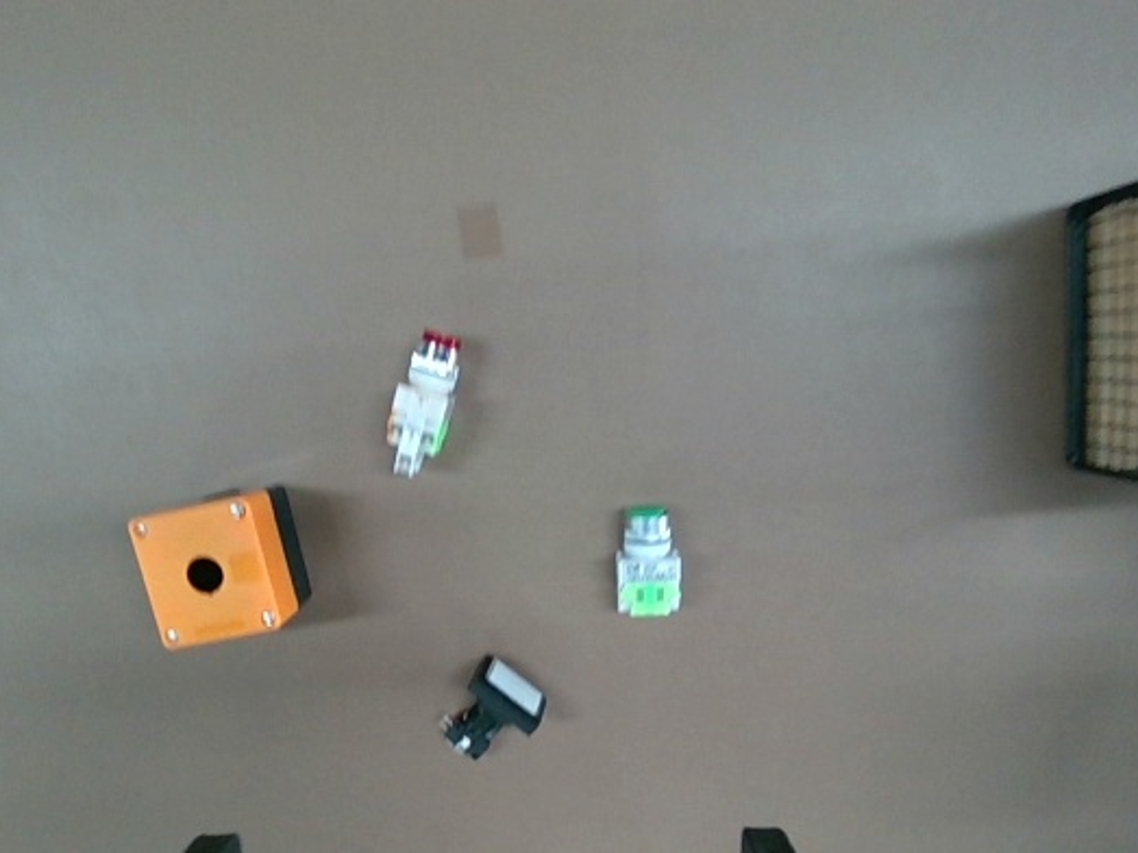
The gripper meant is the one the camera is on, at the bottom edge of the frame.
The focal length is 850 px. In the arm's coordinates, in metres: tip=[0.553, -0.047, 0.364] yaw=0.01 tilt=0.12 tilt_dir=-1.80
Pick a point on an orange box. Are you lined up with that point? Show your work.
Orange box: pixel (223, 564)
Going straight down, the gripper lands at: (550, 510)
Gap right in the picture ≈ -0.182 m
Gap up in the picture ≈ -0.016 m
Picture right, in the arm's axes = (cos(yaw), sin(yaw)) = (cos(0.01), sin(0.01)) = (1.000, 0.010)
Picture up, in the arm's axes = (-sin(yaw), cos(yaw)) = (-0.010, 1.000)
Move = gap right · picture right + gap up · picture up = -0.182 · (1.000, 0.010) + (-0.016) · (-0.010, 1.000) = (-0.182, -0.018) m
New position = tip + move = (0.553, -0.047) + (-0.182, -0.018) = (0.371, -0.065) m
Distance to move = √((-0.182)² + (-0.018)²) = 0.183 m
Lined up (within 0.02 m)? 0.183 ≥ 0.02, so no
